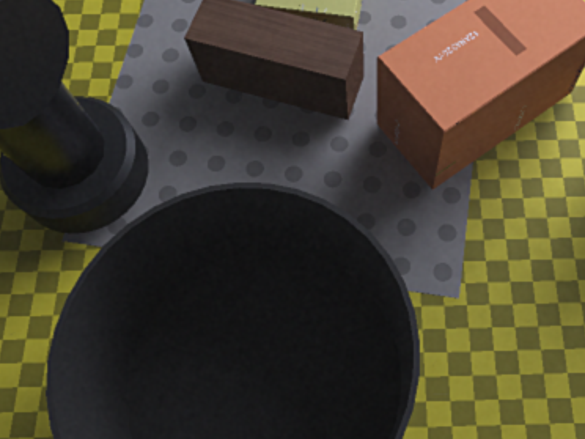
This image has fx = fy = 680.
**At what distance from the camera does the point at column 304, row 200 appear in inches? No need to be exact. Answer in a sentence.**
I'd estimate 14 in.

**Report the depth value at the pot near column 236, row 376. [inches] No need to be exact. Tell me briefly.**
Roughly 16 in from the viewpoint.

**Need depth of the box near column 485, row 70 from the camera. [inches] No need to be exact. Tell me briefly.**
Roughly 15 in.

